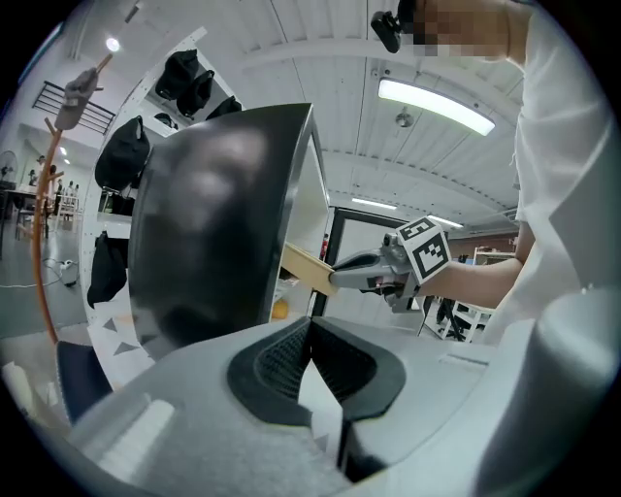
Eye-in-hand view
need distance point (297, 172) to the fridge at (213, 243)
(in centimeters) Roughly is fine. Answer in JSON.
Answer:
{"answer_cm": 11}
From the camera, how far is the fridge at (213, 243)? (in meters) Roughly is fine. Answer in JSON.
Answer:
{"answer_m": 0.13}
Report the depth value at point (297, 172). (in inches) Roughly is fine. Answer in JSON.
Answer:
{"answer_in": 5}
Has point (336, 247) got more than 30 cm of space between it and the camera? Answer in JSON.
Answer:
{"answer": true}
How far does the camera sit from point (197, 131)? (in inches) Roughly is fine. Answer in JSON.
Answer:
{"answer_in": 5}
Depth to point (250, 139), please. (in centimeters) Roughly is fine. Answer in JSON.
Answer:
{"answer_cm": 13}
